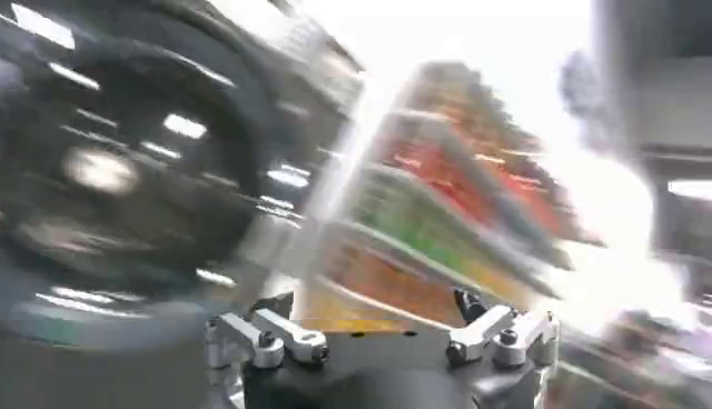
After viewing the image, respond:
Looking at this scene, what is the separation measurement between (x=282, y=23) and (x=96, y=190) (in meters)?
0.464

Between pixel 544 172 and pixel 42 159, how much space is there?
2724 millimetres

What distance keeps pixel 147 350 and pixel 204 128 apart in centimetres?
43.8

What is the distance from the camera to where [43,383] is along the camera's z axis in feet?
1.970

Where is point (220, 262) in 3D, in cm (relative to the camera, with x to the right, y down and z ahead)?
(-29.0, 10.6, 76.4)

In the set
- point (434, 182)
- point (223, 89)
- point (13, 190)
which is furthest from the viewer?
point (434, 182)

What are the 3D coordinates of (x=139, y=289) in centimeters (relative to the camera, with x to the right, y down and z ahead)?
(-40.4, 14.2, 66.9)

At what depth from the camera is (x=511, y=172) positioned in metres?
2.307

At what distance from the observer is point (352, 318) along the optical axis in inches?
65.78

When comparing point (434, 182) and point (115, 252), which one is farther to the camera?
point (434, 182)

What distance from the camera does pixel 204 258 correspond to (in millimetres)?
742

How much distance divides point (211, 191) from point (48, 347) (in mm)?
363

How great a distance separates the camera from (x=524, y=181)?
242.2 centimetres

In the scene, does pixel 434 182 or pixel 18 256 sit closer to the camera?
pixel 18 256

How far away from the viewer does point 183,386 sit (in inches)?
29.63

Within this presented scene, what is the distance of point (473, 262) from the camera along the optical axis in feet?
7.655

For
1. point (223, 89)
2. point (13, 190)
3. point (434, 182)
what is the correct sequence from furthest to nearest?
point (434, 182), point (223, 89), point (13, 190)

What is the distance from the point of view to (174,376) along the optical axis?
0.738m

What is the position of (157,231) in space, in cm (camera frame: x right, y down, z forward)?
(-37.5, 3.7, 67.7)

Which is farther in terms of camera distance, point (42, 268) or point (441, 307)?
point (441, 307)

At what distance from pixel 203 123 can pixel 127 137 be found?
12.8 centimetres

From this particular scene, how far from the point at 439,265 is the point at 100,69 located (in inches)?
69.63

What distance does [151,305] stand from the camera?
2.251ft
